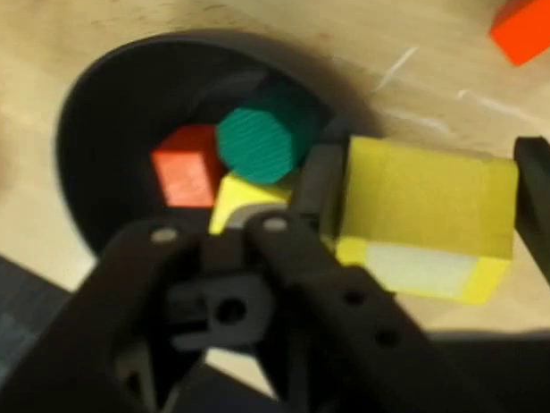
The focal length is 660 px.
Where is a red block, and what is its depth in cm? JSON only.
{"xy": [187, 162], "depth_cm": 32.3}
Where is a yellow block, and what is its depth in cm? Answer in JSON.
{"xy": [429, 198], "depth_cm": 15.5}
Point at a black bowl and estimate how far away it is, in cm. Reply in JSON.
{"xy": [170, 81], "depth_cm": 32.4}
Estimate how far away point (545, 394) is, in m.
0.08
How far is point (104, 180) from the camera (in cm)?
33.2
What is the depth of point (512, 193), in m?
0.15
